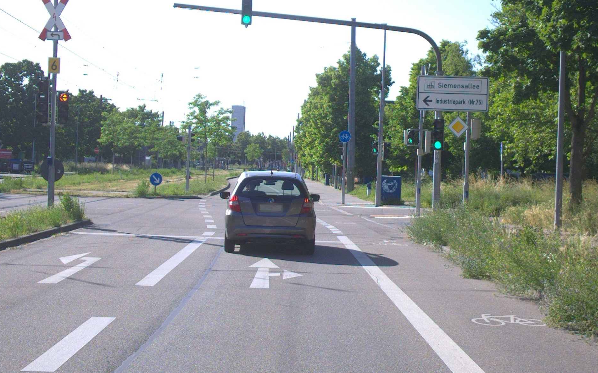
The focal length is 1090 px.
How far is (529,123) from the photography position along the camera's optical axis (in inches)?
2314

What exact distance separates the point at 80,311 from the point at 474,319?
4186mm

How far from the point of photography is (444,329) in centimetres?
1078

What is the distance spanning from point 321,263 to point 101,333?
846 cm

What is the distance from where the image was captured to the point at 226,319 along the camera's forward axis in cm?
1126

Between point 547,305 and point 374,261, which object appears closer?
point 547,305

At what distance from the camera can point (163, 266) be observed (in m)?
17.0

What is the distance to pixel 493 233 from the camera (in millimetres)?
20575

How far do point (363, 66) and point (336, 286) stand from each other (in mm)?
59701

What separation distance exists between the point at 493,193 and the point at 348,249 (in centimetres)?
2703

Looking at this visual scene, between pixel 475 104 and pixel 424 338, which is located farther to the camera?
pixel 475 104

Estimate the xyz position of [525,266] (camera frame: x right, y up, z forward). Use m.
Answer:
(2.91, -1.02, 14.01)

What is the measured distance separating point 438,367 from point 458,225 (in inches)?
553

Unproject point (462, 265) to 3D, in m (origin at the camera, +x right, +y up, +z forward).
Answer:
(2.80, -1.35, 18.69)

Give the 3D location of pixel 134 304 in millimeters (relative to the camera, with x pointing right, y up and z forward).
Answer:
(-1853, -1318, 12236)

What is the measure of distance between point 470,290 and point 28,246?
901 cm

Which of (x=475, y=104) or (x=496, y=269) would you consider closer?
(x=496, y=269)

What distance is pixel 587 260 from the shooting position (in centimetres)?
1339

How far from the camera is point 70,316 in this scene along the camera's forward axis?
1114 cm

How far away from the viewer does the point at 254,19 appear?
92.0 ft

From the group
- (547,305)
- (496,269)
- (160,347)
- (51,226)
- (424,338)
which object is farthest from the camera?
(51,226)

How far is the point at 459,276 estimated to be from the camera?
16.7m

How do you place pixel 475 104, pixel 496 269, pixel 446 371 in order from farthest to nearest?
pixel 475 104, pixel 496 269, pixel 446 371
